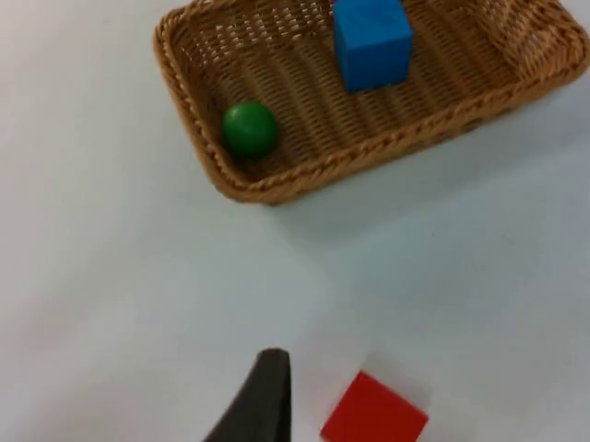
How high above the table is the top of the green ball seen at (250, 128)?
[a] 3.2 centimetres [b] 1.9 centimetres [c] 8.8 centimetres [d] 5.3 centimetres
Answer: [d]
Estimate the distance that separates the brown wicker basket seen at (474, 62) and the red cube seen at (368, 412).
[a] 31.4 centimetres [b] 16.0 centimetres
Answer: [a]
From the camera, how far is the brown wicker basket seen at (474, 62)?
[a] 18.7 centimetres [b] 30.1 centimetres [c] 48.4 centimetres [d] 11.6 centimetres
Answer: [c]
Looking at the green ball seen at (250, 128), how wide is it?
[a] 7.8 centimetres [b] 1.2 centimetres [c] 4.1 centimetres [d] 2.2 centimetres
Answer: [c]
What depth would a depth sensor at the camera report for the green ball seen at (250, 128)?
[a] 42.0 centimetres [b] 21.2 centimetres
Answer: [a]
